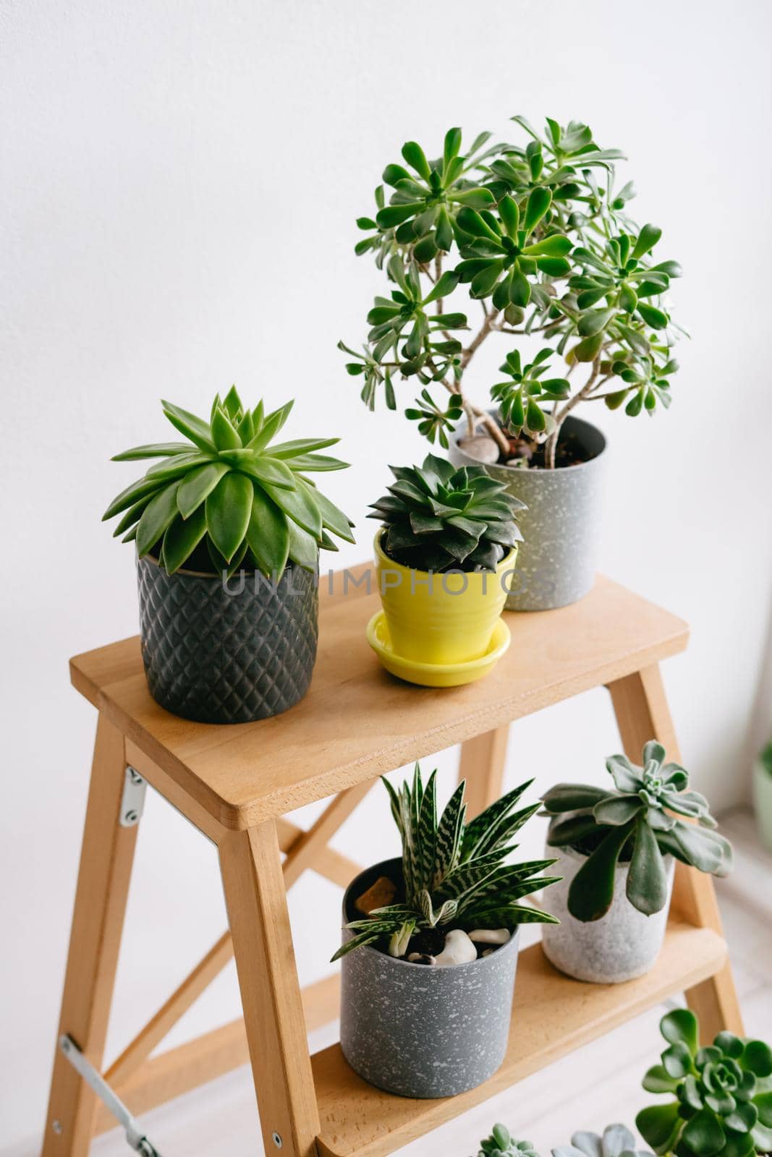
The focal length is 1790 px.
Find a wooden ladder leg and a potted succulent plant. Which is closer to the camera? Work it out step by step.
Wooden ladder leg: pixel (689, 881), depth ≈ 152.9 cm
Potted succulent plant: pixel (524, 294), depth ≈ 122.2 cm
Comparison: 122.2 < 152.9
Closer to the camera: potted succulent plant
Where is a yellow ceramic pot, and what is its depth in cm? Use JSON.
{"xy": [441, 609], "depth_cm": 127.6}
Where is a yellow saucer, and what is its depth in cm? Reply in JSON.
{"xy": [435, 669], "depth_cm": 130.4}
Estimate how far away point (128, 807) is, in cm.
138.3
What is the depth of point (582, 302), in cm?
124.5
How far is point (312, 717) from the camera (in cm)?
128.7
